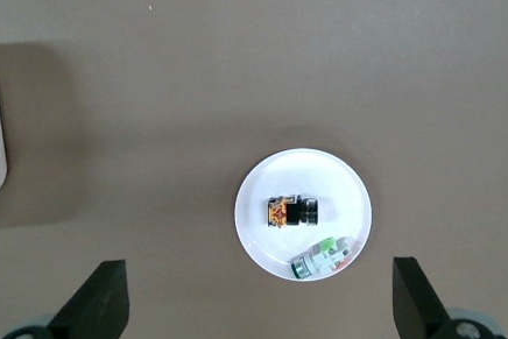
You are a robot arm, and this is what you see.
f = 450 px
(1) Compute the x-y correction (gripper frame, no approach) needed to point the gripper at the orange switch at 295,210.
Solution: Right: 2.3 cm, then down: 13.2 cm.
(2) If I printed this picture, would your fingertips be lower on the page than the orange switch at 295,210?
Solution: Yes.
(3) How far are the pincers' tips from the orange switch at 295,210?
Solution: Around 44.2 cm.
